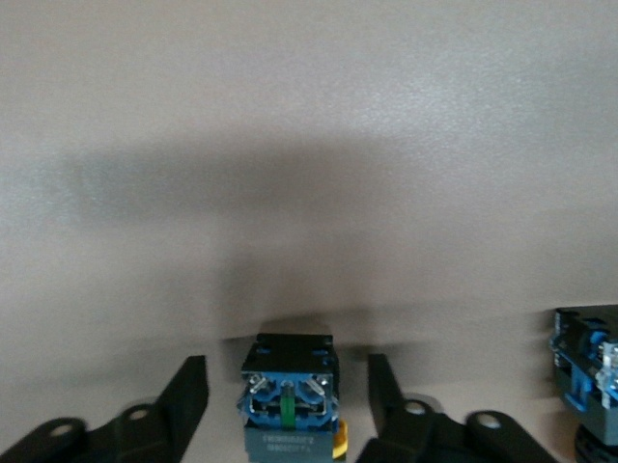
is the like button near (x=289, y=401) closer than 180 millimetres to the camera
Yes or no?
Yes

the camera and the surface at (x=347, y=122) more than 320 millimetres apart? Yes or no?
No

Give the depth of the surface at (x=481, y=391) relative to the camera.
154 millimetres

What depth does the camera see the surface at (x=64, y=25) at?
132 millimetres

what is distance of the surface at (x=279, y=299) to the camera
150 millimetres

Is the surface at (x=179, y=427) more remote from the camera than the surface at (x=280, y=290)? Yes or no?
No

